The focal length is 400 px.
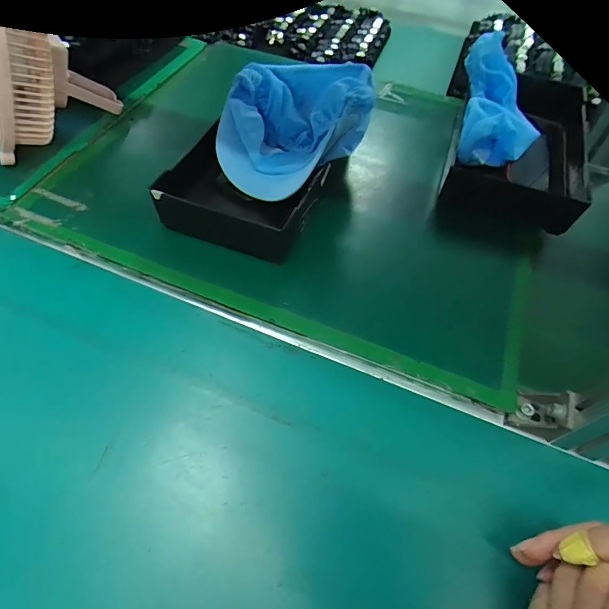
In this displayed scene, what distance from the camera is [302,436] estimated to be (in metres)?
0.37

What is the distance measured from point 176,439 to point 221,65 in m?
0.60

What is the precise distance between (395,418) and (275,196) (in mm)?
279

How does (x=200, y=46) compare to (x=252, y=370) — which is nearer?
(x=252, y=370)

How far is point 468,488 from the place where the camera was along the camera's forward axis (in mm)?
341

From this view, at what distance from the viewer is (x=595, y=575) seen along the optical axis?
250 mm

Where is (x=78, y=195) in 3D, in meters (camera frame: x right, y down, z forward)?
(-0.284, -0.137, 0.506)

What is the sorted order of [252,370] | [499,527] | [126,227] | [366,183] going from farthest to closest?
[366,183] → [126,227] → [252,370] → [499,527]

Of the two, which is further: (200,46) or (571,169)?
(200,46)

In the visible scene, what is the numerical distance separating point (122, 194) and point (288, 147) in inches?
8.69

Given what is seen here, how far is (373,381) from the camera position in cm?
39.1

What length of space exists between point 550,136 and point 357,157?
1.021ft

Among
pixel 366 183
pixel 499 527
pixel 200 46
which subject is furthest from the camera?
pixel 200 46

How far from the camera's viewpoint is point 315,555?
1.054 feet

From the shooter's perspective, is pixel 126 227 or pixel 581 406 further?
pixel 126 227

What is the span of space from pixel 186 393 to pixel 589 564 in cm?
33.9

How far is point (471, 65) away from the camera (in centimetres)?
54.9

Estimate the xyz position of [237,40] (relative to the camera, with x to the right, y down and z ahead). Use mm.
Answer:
(-120, -468, 713)

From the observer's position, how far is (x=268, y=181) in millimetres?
476

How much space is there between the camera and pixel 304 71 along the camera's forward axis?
1.709 ft

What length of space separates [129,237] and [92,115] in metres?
0.25

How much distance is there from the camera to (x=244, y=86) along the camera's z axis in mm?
487

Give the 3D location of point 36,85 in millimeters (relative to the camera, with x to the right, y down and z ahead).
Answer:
(-338, -276, 505)
